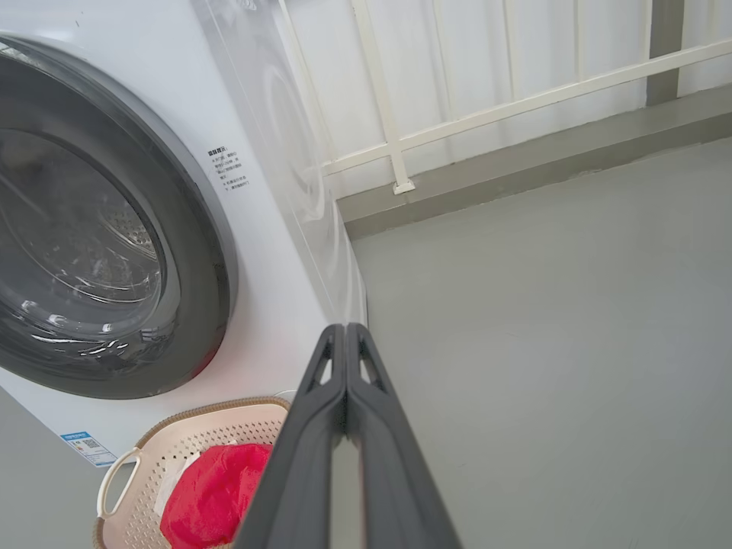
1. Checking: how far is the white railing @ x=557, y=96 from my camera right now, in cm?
Roughly 130.3 cm.
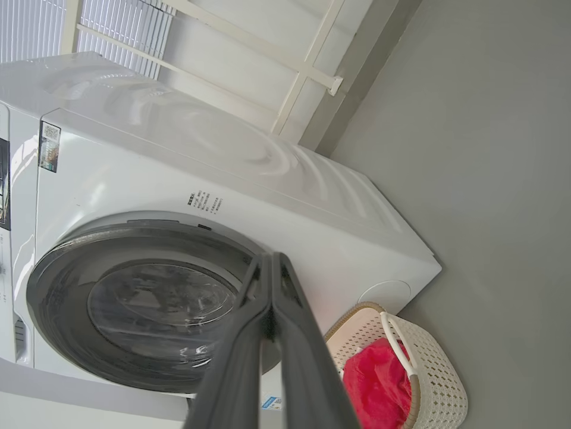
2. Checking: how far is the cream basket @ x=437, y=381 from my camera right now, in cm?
Roughly 44.0 cm.
